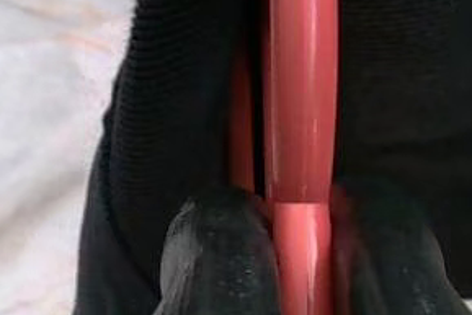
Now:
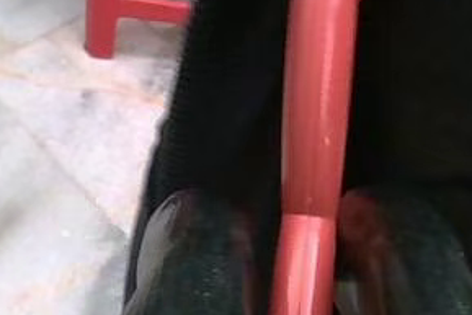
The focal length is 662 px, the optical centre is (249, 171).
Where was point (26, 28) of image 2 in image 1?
[114, 3]
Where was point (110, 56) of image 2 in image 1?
hidden
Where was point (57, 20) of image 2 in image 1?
hidden
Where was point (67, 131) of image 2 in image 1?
hidden
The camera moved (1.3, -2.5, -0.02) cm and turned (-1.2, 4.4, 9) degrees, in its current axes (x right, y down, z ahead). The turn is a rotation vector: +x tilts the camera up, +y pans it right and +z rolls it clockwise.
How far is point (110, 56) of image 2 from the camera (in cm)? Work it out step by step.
In image 1: hidden, so can't triangulate
Depth ≈ 115.1 cm
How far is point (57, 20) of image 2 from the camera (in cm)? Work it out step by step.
In image 1: hidden, so can't triangulate
Depth ≈ 118.2 cm
